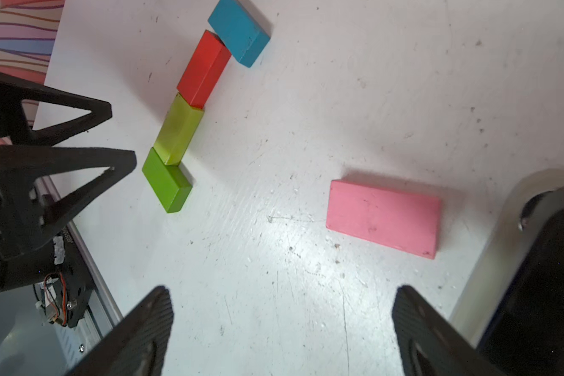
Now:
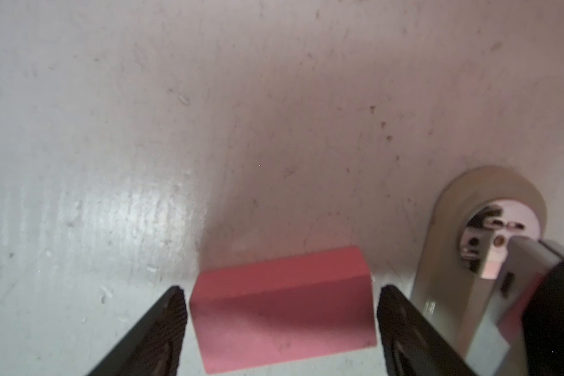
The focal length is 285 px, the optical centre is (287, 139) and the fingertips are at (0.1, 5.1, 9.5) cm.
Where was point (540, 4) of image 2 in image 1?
out of view
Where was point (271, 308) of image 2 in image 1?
[372, 200]
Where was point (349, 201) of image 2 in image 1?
[443, 165]
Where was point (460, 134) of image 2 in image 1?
[545, 141]
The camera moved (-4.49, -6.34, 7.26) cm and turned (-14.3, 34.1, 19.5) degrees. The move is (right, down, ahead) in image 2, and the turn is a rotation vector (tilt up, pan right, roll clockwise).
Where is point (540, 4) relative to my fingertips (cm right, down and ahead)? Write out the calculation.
Same point in image 1: out of view, so can't triangulate
Estimated depth ≈ 9.3 cm
Right of the camera ≈ 8.3 cm
Down from the camera ≈ -4.1 cm
From the fingertips = (right, down, depth) - fingertips = (8.3, -4.1, 9.3) - (0.1, 5.1, 9.5) = (8.2, -9.2, -0.2) cm
Would closing now pinch that exact spot? no
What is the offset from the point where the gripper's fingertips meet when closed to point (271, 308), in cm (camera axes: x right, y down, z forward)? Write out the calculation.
Same point in image 1: (372, 200)
Lens distortion: small
With the camera's turn undone = (372, 200) rotated by (14.3, -34.1, -19.5) degrees = (203, 125)
Disparity in y = 125 - 308 = -183 px
Pixels from centre = 125 - 139 = -14 px
Depth = (focal length * move down - pixels from centre * move ahead) / disparity = (285 * (-6.34) - (-14) * 7.26) / (-183) = (-1806.9 - (-101.64)) / (-183) = -1705.26 / (-183) = 9.3 cm
Right of the camera ≈ -0.5 cm
Down from the camera ≈ 5.2 cm
From the fingertips = (right, down, depth) - fingertips = (-0.5, 5.2, 9.3) - (0.1, 5.1, 9.5) = (-0.6, 0.1, -0.2) cm
Would closing now pinch that exact spot? yes
